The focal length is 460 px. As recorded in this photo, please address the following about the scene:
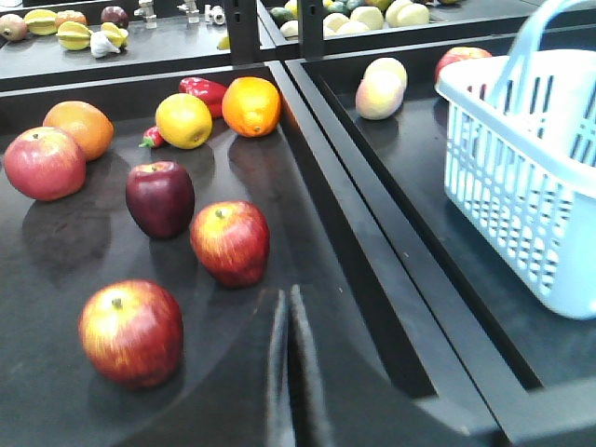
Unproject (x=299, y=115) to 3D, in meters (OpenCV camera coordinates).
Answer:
(0.023, -0.127, 0.653)

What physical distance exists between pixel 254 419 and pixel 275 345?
24 millimetres

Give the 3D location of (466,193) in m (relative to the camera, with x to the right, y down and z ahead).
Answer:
(0.202, -0.012, 0.510)

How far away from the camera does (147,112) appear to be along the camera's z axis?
866 millimetres

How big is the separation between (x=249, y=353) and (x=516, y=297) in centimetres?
41.1

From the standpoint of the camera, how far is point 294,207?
0.580 metres

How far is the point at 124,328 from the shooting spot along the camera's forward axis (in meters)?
0.332

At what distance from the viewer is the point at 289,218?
0.559 m

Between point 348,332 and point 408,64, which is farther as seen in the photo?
point 408,64

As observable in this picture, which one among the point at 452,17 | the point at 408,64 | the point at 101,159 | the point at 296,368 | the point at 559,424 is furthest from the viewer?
the point at 452,17

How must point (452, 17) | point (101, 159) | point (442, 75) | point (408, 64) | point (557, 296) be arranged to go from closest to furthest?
point (557, 296), point (442, 75), point (101, 159), point (408, 64), point (452, 17)

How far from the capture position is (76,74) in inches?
35.46

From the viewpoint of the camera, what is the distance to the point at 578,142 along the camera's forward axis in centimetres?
54.9

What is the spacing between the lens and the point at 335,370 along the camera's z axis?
80mm

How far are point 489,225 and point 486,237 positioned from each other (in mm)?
18

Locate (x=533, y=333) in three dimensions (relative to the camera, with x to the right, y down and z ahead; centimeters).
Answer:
(21.1, 11.0, 39.1)

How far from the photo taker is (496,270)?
1.501 feet

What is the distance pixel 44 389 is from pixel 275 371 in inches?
14.98

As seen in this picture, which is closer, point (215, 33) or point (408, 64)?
point (408, 64)

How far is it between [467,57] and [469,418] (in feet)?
2.137

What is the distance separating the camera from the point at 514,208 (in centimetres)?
41.9

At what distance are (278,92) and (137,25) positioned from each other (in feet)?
3.059
